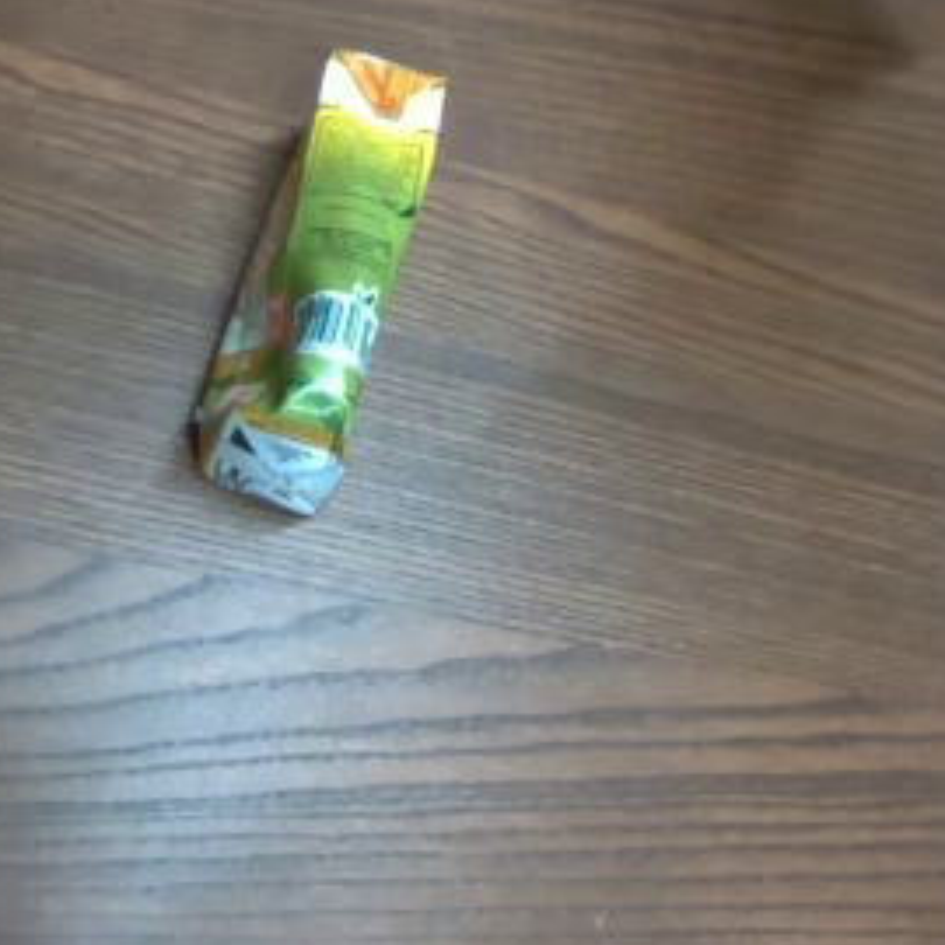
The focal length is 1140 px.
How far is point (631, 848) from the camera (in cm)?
35.2
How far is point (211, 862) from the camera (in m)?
0.317
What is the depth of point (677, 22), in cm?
45.5
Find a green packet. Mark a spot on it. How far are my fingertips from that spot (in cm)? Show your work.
Where the fingertips would meet: at (363, 824), depth ≈ 9.5 cm
Green packet: at (281, 400), depth ≈ 30.8 cm
Ahead = object depth − fingertip depth = 30.8 − 9.5 = 21.3 cm
Right of the fingertips ≈ -2.4 cm
Down from the fingertips ≈ -4.0 cm
Total distance = √(ahead² + right² + down²) = √(21.3² + (-2.4)² + (-4.0)²) = 21.8 cm
